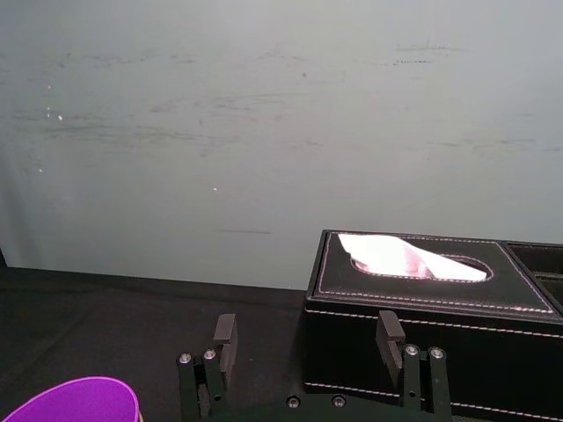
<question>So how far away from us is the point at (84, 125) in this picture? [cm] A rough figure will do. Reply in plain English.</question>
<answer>From where the picture was taken, the point at (84, 125) is about 69 cm away.</answer>
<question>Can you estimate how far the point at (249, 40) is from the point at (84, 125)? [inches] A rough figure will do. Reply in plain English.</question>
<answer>A straight line from the point at (84, 125) to the point at (249, 40) would be 15 in long.</answer>
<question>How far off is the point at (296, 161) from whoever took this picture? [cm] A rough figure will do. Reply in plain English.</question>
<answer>The distance between the lens and the point at (296, 161) is 64 cm.</answer>
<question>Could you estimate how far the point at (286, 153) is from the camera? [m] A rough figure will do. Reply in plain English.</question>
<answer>Relative to the camera, the point at (286, 153) sits at a depth of 0.63 m.</answer>
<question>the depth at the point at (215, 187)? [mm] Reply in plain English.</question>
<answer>The z-distance from the camera to the point at (215, 187) is 685 mm.</answer>
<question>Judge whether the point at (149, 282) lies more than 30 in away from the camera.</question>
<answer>no</answer>
